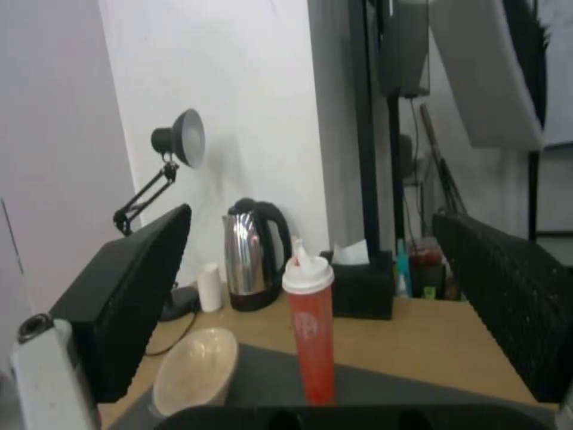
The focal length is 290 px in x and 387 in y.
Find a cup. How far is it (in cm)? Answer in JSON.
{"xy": [208, 279], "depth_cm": 84.8}
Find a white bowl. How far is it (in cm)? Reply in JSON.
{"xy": [197, 369], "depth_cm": 59.7}
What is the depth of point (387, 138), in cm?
133.1
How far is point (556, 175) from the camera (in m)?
2.341
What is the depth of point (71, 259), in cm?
105.0
